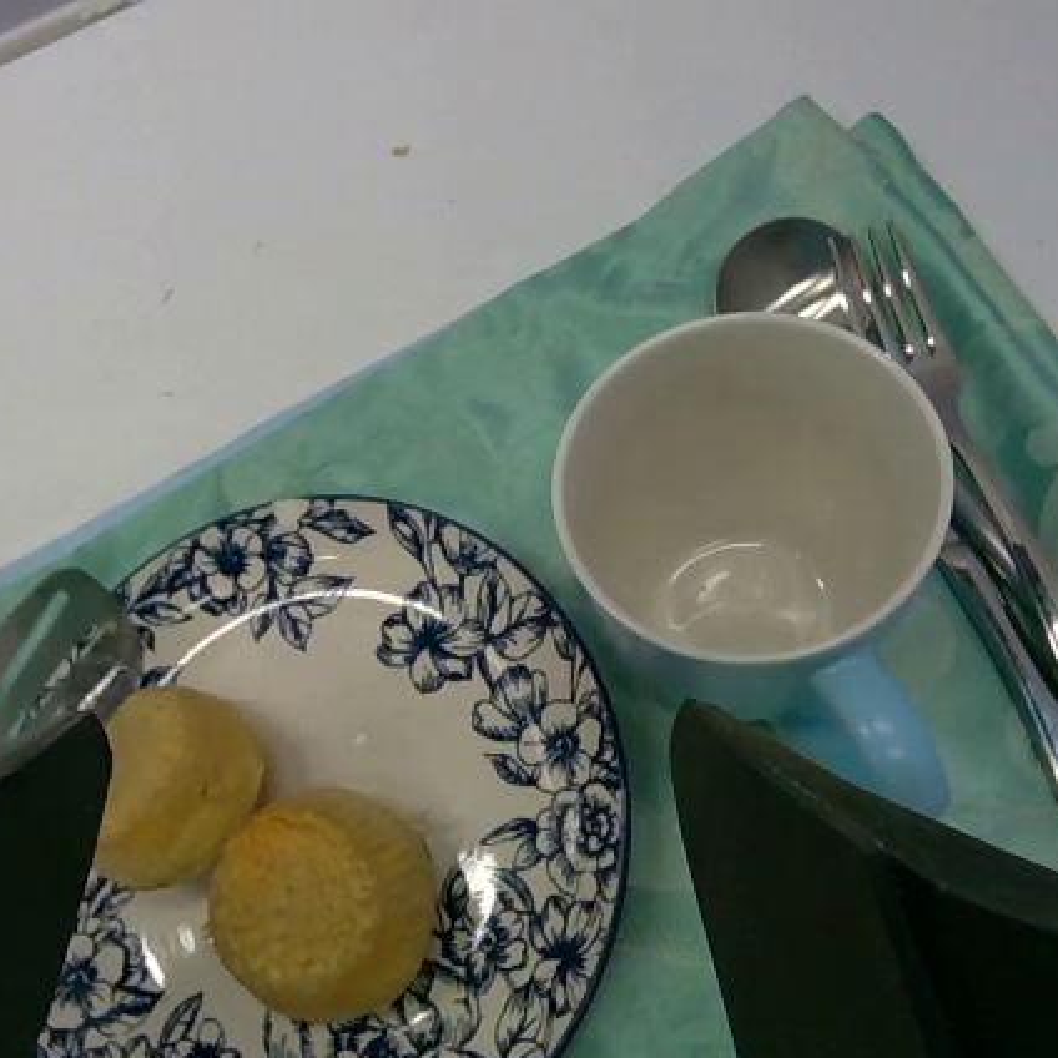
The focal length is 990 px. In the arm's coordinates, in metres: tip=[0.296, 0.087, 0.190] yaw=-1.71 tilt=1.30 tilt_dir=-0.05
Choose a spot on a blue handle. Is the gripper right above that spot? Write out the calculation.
Blue handle: at (877, 732)
Spot straight below the gripper: (582, 868)
Gap right in the image ≈ 0.074 m
Gap up in the image ≈ 0.012 m
Image right, in the arm's axes = (cos(yaw), sin(yaw)) = (cos(-1.71), sin(-1.71)) = (-0.139, -0.990)
Image up, in the arm's axes = (-sin(yaw), cos(yaw)) = (0.990, -0.139)
Move = gap right · image right + gap up · image up = 0.074 · (-0.139, -0.990) + 0.012 · (0.990, -0.139) = (0.002, -0.075) m
Goal = tip + move = (0.296, 0.087) + (0.002, -0.075) = (0.298, 0.012) m
Distance to move = √(0.002² + (-0.075)²) = 0.075 m
Lined up (within 0.02 m)? 0.075 ≥ 0.02, so no
